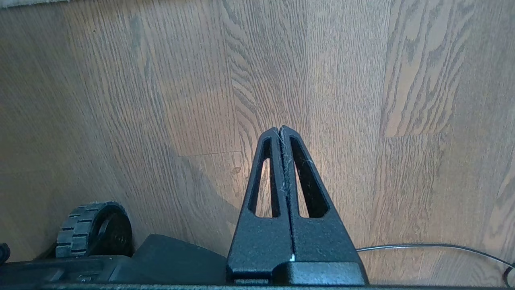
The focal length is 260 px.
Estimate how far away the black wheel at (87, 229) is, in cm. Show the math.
Physical size ≈ 12.2 cm
Opposite edges: (60, 230), (130, 228)
Apparent size = √((130 − 60)² + (230 − 228)²) = 70 px
Depth = focal length × physical size / apparent size = 260 × 12.2 / 70 = 45.3 cm
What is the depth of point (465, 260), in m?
0.581
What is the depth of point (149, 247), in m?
0.486
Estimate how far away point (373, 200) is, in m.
0.511
